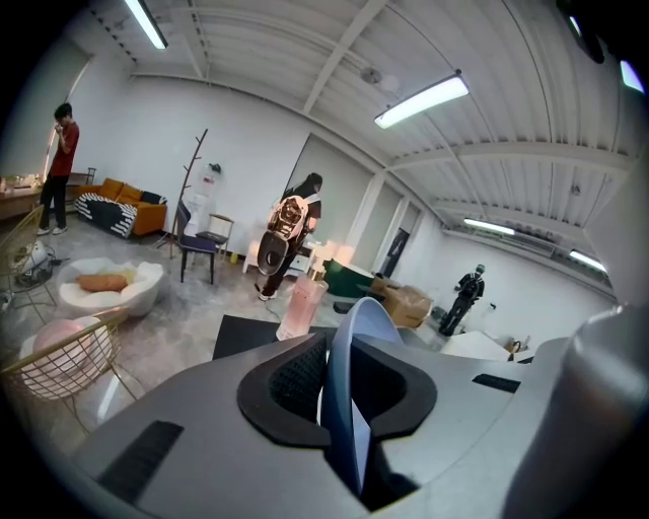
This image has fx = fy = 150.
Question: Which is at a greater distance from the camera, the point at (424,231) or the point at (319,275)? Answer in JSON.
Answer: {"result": "point at (424,231)"}

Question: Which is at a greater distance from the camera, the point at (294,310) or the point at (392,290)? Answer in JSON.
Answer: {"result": "point at (392,290)"}

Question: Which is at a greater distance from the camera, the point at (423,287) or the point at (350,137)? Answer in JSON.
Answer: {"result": "point at (423,287)"}

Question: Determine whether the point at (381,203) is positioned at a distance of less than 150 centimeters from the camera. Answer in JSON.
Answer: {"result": false}

